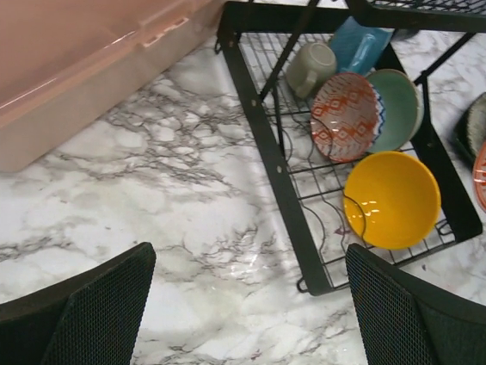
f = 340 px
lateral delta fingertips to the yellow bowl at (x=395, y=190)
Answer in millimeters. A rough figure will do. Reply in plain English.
174 mm right or so.

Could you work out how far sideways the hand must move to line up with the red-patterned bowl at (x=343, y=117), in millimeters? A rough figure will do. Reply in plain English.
Looks like 122 mm right.

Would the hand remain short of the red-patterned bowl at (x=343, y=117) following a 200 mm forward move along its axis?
Yes.

